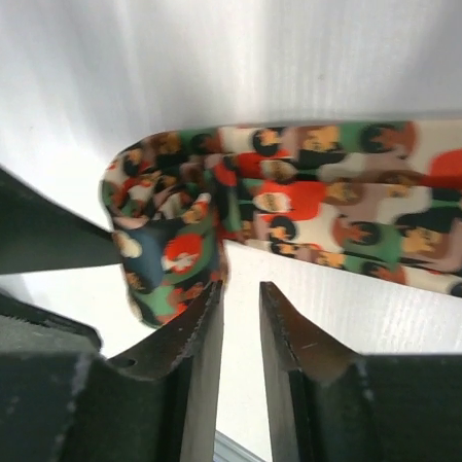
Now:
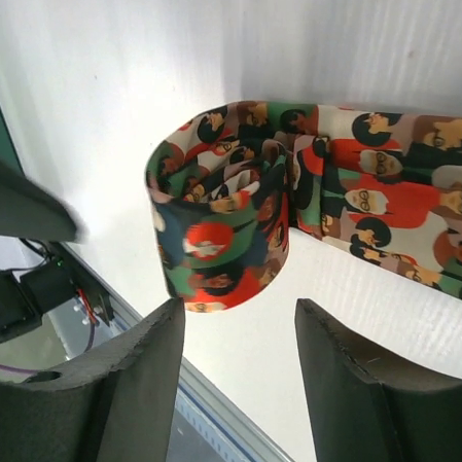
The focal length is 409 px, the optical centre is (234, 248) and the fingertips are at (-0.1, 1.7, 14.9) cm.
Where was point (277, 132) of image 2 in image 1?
[191, 155]
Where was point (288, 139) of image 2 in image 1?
[201, 160]
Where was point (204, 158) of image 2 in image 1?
[135, 192]
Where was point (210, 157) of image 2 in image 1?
[140, 190]
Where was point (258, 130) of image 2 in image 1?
[174, 157]
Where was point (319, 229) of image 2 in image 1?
[241, 234]
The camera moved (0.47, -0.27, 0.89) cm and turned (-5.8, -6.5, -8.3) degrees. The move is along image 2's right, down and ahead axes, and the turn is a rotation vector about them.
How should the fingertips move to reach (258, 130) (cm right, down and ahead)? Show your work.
In image 1: (174, 157)
Lens distortion: too large to triangulate
Estimated depth ≈ 18.3 cm
Right of the camera = (x − centre x) × depth ÷ focal length = (258 − 234) × 18.3 ÷ 409 = 1.1 cm
Down from the camera = (y − centre y) × depth ÷ focal length = (130 − 248) × 18.3 ÷ 409 = -5.3 cm
Offset = (right, down, depth) − fingertips = (1.1, -5.3, 18.3) − (-0.1, 1.7, 14.9) = (1.2, -7.0, 3.4) cm
Between the fingers? no
